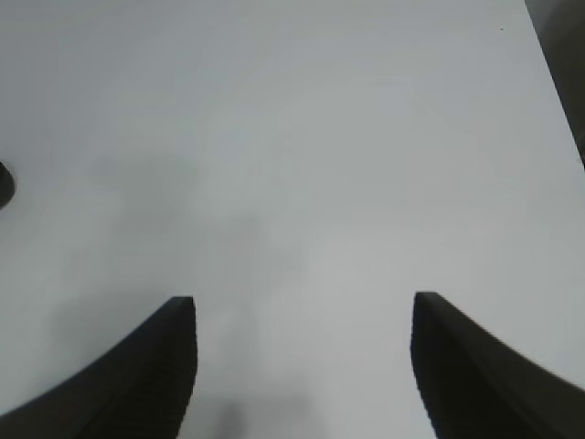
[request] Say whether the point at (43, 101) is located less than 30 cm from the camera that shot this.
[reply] no
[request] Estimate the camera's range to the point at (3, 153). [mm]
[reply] 441
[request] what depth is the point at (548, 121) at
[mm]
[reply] 457
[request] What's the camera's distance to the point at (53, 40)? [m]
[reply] 0.526
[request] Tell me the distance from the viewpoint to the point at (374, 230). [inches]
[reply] 15.6
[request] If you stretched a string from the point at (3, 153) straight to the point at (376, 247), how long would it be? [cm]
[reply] 36.1
